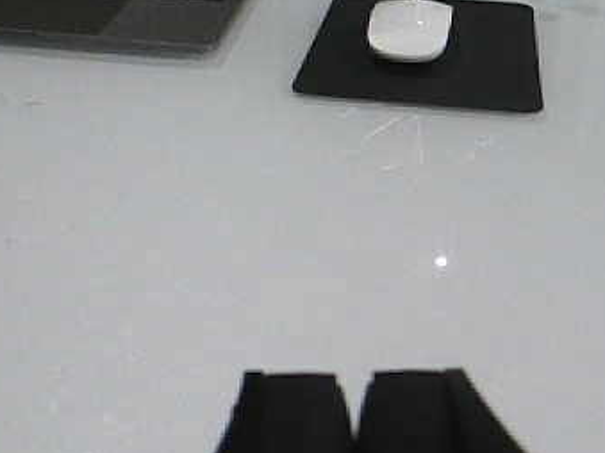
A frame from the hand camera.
Of the spot at pixel (325, 209) and the spot at pixel (561, 368), the more remote from the camera is the spot at pixel (325, 209).
The depth of the spot at pixel (522, 229) is 44.3cm.
The camera is separated from the spot at pixel (463, 361) by 36.1cm.
The estimated depth of the spot at pixel (331, 207) from the camera is 45.8cm.
